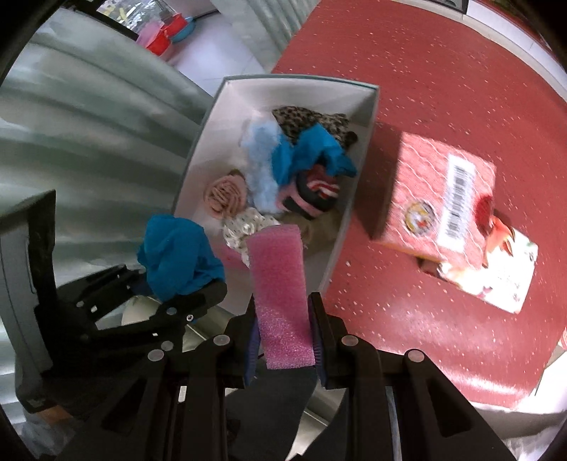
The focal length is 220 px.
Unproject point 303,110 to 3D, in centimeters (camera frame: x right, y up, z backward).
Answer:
(2.5, 18.0, -25.8)

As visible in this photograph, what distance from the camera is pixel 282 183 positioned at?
0.246 m

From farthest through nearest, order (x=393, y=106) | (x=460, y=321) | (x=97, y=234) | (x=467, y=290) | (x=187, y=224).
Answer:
(x=97, y=234) → (x=393, y=106) → (x=460, y=321) → (x=467, y=290) → (x=187, y=224)

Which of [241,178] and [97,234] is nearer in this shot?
[241,178]

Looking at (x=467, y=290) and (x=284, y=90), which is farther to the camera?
(x=284, y=90)

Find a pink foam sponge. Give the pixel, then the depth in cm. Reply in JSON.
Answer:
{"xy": [282, 290], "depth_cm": 9.2}

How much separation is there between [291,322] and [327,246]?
19.0 centimetres

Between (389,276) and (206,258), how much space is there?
218 millimetres

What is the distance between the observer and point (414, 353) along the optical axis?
0.064m

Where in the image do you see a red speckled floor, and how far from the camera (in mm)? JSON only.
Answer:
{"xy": [425, 106], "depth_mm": 226}

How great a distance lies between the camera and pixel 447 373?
0.213 metres

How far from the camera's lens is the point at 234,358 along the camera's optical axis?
71 millimetres

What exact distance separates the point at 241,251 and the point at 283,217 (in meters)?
0.067

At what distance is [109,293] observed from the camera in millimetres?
119

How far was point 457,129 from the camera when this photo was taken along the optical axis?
211 mm

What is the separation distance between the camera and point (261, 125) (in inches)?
10.27

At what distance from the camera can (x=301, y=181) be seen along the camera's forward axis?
0.218 metres

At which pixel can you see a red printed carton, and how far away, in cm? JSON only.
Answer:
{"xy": [446, 199], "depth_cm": 10.6}

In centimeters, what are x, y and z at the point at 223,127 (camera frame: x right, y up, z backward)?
(-8.7, 16.1, -26.6)

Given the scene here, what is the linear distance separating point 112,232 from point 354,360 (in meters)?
0.719
